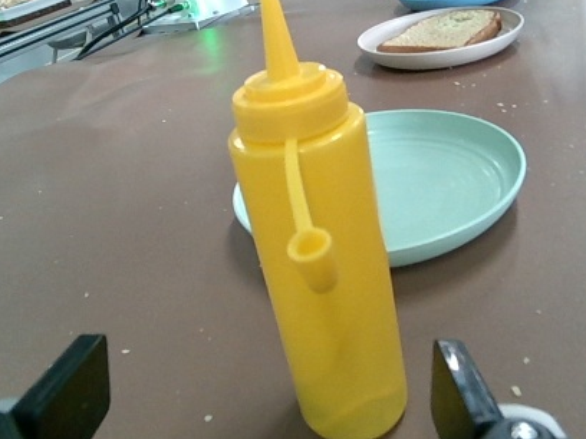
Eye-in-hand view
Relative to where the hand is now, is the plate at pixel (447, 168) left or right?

That's right.

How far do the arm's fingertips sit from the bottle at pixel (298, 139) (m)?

About 0.063 m.

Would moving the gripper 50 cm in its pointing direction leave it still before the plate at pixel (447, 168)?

no

